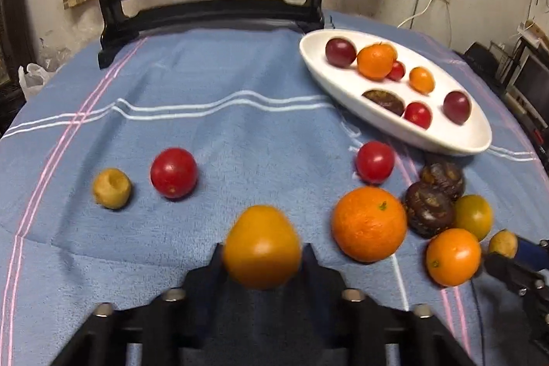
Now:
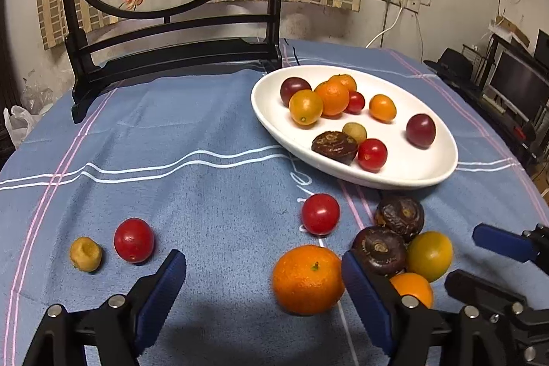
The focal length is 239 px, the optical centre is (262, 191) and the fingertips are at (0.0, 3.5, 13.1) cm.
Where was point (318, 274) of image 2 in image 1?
[386, 214]
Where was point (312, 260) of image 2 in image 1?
[378, 200]
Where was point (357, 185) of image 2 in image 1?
[403, 142]
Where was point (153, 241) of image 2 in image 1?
[196, 174]
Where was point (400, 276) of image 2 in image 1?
[450, 231]
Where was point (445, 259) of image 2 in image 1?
[488, 222]
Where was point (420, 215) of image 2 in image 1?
[462, 179]
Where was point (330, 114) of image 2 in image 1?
[373, 76]
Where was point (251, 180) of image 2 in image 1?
[302, 124]
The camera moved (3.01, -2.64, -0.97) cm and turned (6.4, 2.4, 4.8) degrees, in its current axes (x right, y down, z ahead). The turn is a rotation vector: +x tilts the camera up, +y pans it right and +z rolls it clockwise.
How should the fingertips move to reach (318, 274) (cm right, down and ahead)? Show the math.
Same point in image 1: (386, 214)
Lens distortion: too large to triangulate
Depth: about 12.1 cm
Right of the camera: about 3.0 cm
Down from the camera: about 4.5 cm
From the fingertips = (right, down, depth) - fingertips = (3.0, 4.5, 12.1) - (0.0, 3.5, 13.1) = (3.0, 1.0, -1.0) cm
Is that point where the fingertips would close? maybe
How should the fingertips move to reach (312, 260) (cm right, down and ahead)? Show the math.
Same point in image 1: (378, 200)
Lens distortion: too large to triangulate
Depth: about 12.7 cm
Right of the camera: about 2.8 cm
Down from the camera: about 3.8 cm
From the fingertips = (right, down, depth) - fingertips = (2.8, 3.8, 12.7) - (0.0, 3.5, 13.1) = (2.8, 0.3, -0.4) cm
Is that point where the fingertips would close? maybe
